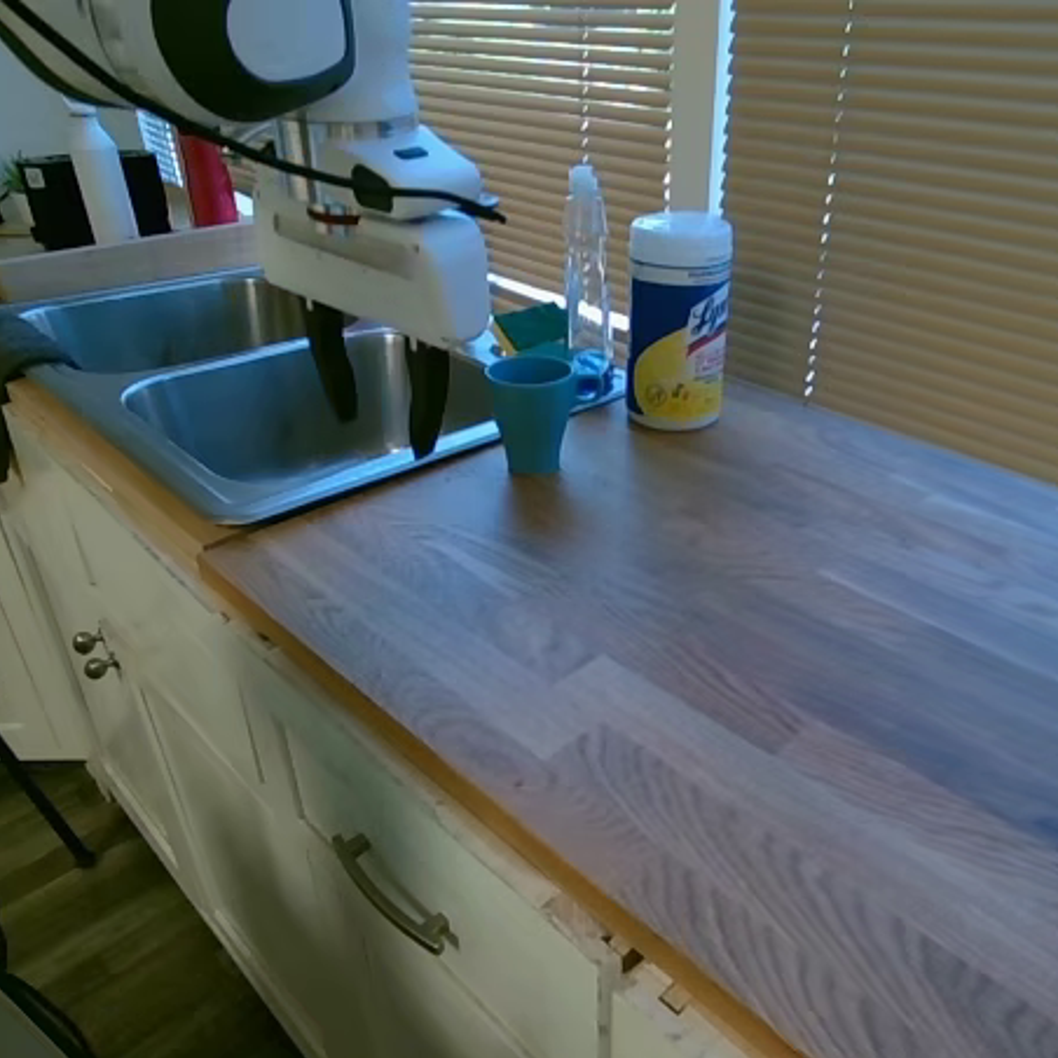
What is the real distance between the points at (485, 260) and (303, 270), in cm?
14.9
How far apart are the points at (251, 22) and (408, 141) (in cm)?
12.6
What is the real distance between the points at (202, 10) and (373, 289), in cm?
19.0
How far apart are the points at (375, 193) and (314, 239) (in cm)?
10.2
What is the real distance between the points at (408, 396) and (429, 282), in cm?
10.0
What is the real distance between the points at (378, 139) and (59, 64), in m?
0.16
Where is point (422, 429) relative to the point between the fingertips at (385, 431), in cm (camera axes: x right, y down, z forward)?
3.6, 0.4, -4.3
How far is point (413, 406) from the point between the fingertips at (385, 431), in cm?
6.2
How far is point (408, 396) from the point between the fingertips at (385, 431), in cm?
6.3
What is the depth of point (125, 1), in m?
0.43
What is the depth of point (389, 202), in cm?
52.7
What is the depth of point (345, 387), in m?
0.69
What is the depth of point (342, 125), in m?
0.53
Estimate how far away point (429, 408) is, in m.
0.64
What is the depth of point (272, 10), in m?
0.44
